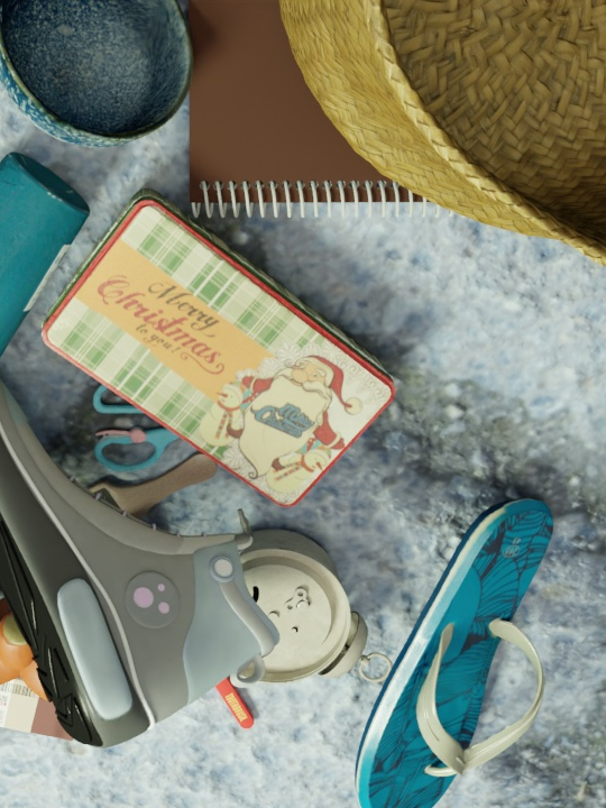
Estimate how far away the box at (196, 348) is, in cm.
64.9
